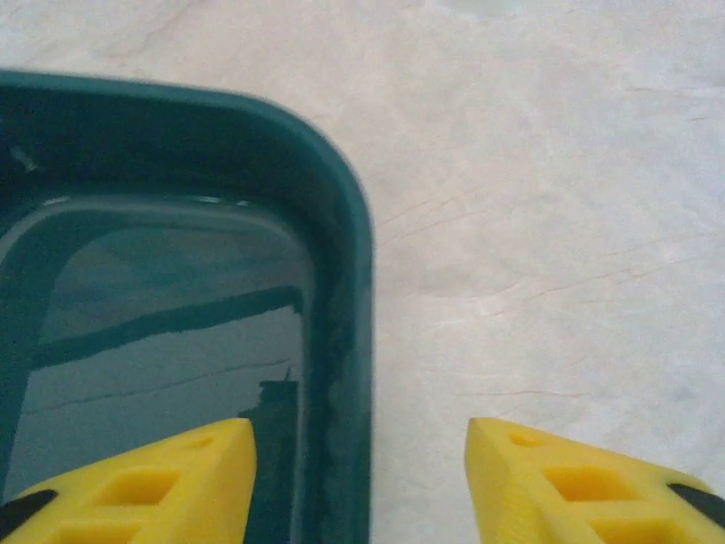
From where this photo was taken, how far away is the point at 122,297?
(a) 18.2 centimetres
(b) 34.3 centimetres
a
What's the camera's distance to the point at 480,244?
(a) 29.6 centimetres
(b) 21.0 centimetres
b
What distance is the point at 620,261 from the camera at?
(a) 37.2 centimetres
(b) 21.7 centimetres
b
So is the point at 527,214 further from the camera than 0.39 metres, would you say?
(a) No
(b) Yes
a
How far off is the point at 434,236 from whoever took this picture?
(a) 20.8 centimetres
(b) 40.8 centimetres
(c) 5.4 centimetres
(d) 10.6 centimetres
a
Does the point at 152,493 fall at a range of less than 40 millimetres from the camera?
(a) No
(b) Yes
a
